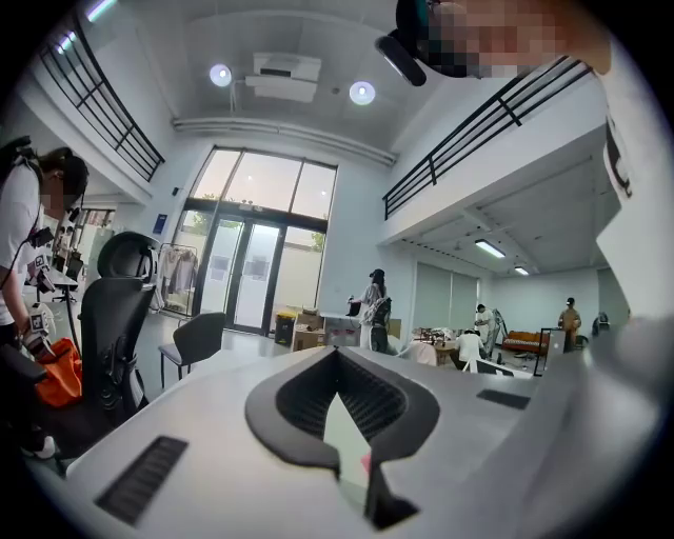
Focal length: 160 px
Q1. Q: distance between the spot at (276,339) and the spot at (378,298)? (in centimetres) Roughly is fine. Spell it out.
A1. Two hundred ten centimetres

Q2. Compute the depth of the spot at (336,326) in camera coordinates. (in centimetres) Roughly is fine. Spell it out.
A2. Two hundred seventy-two centimetres

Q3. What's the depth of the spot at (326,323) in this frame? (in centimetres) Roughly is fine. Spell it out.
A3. Two hundred seventy-one centimetres

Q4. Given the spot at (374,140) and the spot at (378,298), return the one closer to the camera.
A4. The spot at (378,298)

